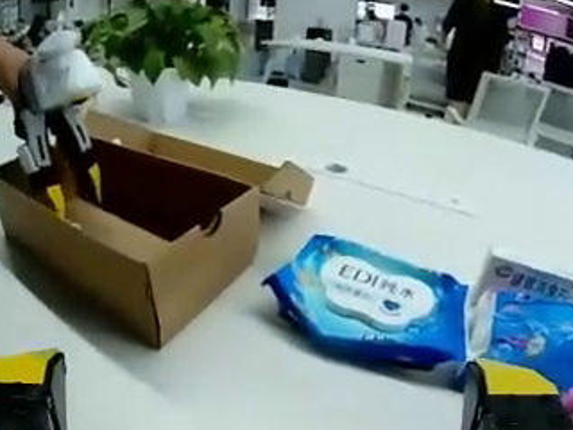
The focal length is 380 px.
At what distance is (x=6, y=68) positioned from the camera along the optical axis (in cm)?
29.1

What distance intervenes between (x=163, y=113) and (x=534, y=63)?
3260mm

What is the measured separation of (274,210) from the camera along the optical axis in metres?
0.51

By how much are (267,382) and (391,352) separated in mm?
99

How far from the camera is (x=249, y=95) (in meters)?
1.11

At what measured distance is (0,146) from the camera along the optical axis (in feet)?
2.09

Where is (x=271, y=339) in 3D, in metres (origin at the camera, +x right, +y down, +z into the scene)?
(-0.012, 0.107, 0.314)

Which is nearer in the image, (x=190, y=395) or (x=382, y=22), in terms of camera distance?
(x=190, y=395)

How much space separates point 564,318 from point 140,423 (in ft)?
1.12

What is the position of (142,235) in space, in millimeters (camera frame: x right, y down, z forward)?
(-167, 26, 420)

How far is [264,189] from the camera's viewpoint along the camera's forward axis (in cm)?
36.5

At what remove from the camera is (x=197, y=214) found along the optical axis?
0.41m

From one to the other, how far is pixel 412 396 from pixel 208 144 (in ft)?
1.93

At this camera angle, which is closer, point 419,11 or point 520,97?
point 520,97

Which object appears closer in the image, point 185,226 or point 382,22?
point 185,226

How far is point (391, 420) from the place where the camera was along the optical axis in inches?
9.70

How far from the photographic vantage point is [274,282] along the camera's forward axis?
1.060 ft

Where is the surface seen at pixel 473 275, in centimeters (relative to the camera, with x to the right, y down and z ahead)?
(22.3, 7.5, 41.1)

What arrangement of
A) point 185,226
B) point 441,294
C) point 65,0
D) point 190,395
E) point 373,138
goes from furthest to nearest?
point 65,0, point 373,138, point 185,226, point 441,294, point 190,395

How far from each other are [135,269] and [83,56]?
23.5 cm

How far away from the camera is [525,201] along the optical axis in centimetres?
60.8

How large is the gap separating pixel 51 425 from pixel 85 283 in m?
0.26

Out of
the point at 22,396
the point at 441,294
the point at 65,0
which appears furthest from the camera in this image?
the point at 65,0
